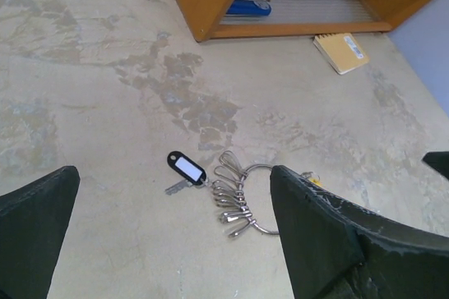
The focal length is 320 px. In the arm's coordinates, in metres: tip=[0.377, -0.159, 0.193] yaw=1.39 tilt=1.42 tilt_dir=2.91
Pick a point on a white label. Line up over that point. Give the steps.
White label: at (187, 167)
Where the gripper would land: (110, 247)
Gap right in the image ≈ 0.072 m
Gap up in the image ≈ 0.087 m
Image right, in the arm's axes = (cos(yaw), sin(yaw)) = (cos(1.39), sin(1.39)) = (0.180, 0.984)
Image up, in the arm's axes = (-sin(yaw), cos(yaw)) = (-0.984, 0.180)
Move = gap right · image right + gap up · image up = 0.072 · (0.180, 0.984) + 0.087 · (-0.984, 0.180) = (-0.073, 0.087) m
Goal = tip + move = (0.377, -0.159) + (-0.073, 0.087) = (0.304, -0.072) m
Length of the move = √((-0.073)² + 0.087²) = 0.114 m
Lined up before the move (within 0.02 m)? 0.114 ≥ 0.02, so no
